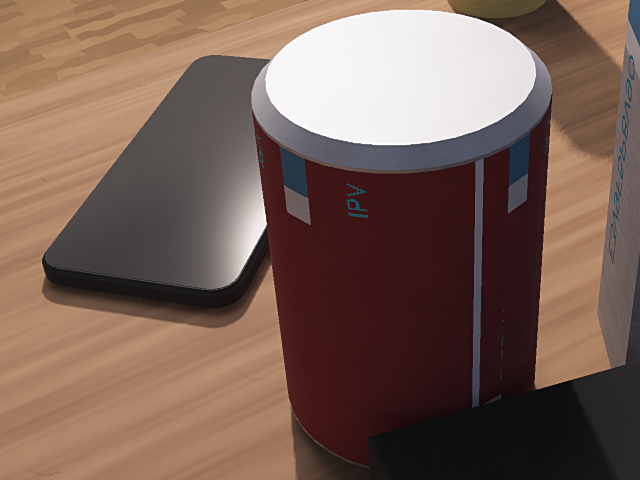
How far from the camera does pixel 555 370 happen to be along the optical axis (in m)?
0.345

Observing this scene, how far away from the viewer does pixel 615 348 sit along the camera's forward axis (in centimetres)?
33.5

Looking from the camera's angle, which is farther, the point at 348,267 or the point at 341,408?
the point at 341,408

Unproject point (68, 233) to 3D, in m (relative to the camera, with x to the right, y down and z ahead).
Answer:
(-0.091, -0.002, 0.406)

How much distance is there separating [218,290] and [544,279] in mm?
109

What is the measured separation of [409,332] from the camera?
0.279 meters

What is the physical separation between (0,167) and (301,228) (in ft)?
0.741

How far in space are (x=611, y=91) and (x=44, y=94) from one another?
24.7 centimetres

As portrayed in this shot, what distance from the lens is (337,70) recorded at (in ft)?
0.915

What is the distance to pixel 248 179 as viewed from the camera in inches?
16.70

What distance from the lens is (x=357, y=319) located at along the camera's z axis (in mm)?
280

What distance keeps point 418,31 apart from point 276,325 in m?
0.121

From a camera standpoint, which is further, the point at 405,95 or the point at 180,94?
the point at 180,94

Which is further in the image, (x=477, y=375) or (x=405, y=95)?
(x=477, y=375)

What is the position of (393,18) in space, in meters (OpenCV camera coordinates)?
(0.019, -0.059, 0.299)

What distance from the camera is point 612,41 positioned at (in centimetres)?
50.4

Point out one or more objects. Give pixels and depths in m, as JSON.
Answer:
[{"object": "phone", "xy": [177, 199], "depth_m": 0.417}]

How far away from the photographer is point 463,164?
251 mm
